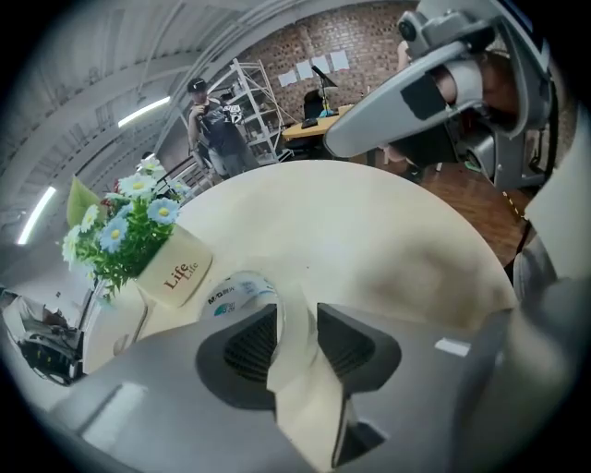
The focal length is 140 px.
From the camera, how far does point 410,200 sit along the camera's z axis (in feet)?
0.556

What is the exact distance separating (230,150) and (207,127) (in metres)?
0.332

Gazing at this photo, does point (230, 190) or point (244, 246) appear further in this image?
point (230, 190)

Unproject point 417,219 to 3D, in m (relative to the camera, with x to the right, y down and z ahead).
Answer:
(0.162, -0.021, 0.148)

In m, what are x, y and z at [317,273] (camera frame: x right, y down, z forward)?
(0.024, 0.043, 0.147)

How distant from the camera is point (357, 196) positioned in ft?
0.682

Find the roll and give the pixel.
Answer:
(238,289)

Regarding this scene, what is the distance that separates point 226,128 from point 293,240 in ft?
5.150

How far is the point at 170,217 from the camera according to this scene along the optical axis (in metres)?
0.117

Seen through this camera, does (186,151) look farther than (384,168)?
Yes

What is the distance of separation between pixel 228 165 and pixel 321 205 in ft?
5.318

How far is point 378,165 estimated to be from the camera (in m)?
1.575

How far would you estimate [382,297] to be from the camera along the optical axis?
4.36 inches

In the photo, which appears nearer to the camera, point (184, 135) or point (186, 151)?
point (184, 135)

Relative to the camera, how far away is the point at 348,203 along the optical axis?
20.3 cm

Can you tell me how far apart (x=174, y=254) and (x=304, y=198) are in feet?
0.717

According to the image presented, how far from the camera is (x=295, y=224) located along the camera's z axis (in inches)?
8.19

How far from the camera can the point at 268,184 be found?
33.0 cm
